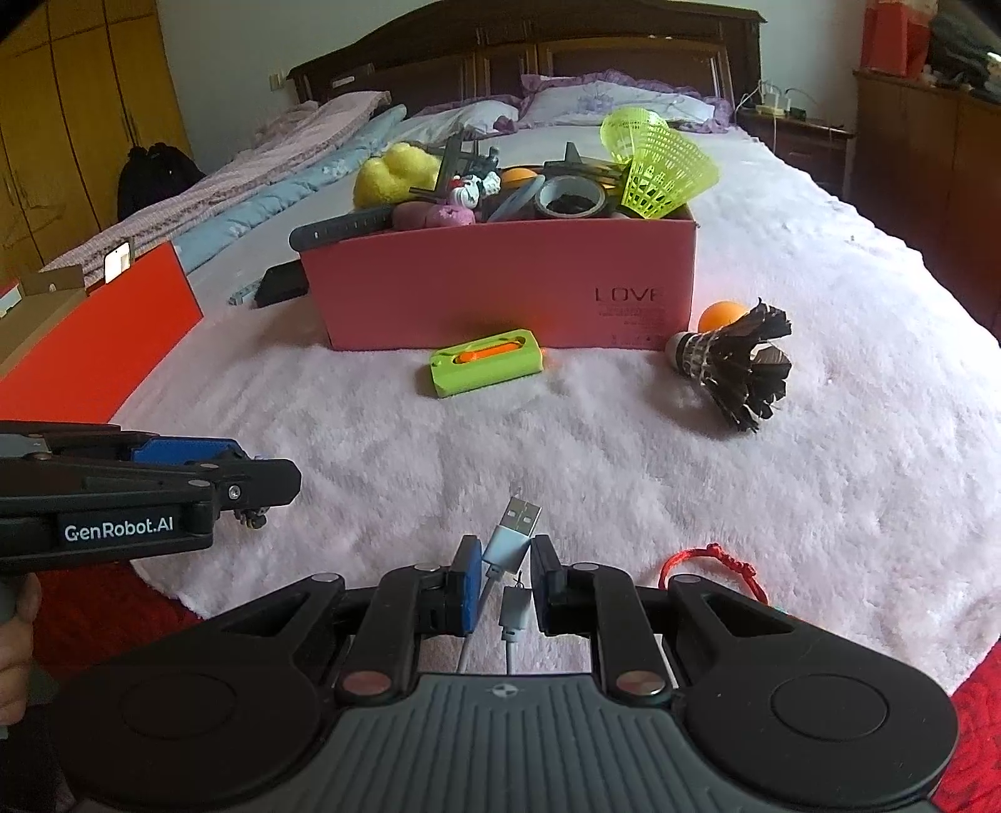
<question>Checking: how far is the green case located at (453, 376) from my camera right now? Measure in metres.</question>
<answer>0.283 m.</answer>
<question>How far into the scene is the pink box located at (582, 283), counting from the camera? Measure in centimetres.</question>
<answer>27.6 cm.</answer>
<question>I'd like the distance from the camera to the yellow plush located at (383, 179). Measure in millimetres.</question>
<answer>286 mm.</answer>
